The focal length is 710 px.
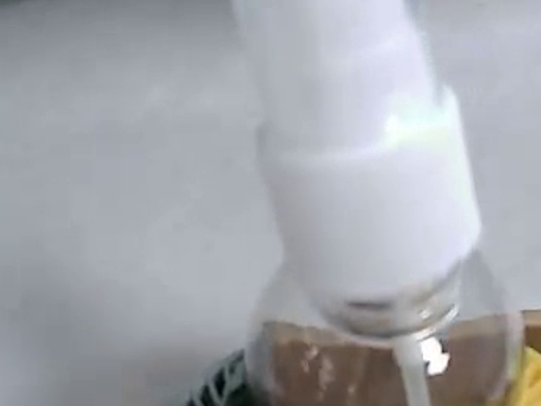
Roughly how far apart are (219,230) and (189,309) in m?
0.03

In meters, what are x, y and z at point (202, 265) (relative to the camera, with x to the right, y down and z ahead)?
(-0.021, 0.020, 0.226)

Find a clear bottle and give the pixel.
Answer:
(357, 356)

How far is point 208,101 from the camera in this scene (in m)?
0.28

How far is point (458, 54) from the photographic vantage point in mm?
290

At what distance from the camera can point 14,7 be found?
33.9 cm

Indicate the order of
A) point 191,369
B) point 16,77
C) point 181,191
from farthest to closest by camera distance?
point 16,77
point 181,191
point 191,369

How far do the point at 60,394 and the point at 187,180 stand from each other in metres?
0.09

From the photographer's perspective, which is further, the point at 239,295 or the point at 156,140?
the point at 156,140

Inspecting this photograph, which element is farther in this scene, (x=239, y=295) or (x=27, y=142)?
(x=27, y=142)

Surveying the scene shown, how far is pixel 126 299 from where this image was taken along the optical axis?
219 mm

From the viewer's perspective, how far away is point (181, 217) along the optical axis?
23.9 cm

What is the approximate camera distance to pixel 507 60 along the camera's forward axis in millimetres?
285

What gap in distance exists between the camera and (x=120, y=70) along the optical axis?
11.84 inches

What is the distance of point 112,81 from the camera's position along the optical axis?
0.30 m

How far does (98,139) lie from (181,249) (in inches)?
2.53

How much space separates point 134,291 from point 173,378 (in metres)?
0.03

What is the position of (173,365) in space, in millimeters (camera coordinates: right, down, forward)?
(-27, 46, 203)
